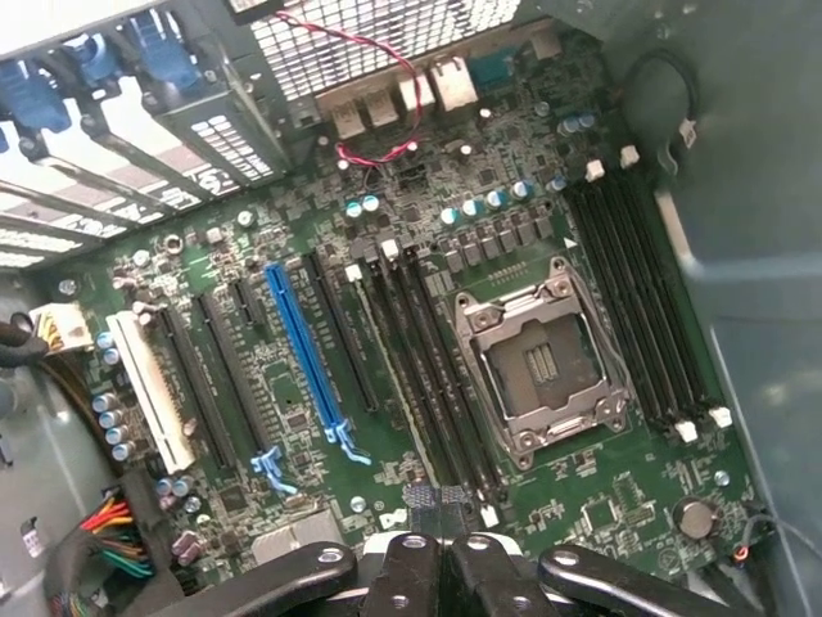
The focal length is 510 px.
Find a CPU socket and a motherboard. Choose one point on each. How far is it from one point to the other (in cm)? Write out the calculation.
CPU socket: pixel (546, 365), depth: about 27.8 cm
Motherboard: pixel (343, 352), depth: about 26.4 cm
Gap in the image plane: about 11.0 cm
Depth gap = 27.8 - 26.4 = 1.4 cm
Total distance = sqrt(gap in the image plane^2 + depth gap^2) = sqrt(11.0^2 + 1.4^2) = 11.1 cm
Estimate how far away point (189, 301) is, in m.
0.27
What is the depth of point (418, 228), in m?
0.28
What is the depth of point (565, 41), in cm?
26.9
